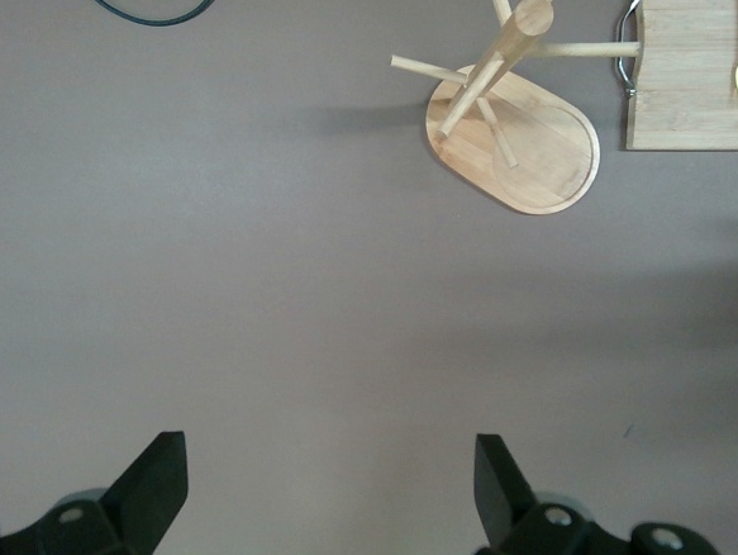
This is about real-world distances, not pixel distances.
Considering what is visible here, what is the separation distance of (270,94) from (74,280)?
34.7 centimetres

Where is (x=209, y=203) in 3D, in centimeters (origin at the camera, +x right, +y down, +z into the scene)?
(-20.0, -9.3, 61.0)

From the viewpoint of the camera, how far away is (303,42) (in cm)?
58.4

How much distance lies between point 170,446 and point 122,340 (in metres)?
0.561

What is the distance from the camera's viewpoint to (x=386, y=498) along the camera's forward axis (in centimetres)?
65.7

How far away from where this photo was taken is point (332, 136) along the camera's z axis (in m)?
0.598

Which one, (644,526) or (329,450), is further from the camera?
(329,450)

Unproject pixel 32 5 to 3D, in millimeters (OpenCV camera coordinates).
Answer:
(-407, -328, 582)

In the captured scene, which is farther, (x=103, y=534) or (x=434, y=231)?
(x=434, y=231)

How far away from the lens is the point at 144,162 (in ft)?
1.982

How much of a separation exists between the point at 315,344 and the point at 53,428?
0.377 m

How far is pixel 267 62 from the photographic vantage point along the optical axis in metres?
0.588

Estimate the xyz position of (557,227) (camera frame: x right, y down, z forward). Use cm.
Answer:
(23.3, -6.2, 60.9)

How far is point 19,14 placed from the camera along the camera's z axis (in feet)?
1.913

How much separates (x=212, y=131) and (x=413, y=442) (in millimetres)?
473

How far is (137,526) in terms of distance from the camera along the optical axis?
119mm

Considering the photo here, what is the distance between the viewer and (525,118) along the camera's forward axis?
58.6 centimetres

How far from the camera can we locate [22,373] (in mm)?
640

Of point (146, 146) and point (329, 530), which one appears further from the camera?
point (329, 530)

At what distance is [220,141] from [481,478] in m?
0.554

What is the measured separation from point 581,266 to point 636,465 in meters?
0.276
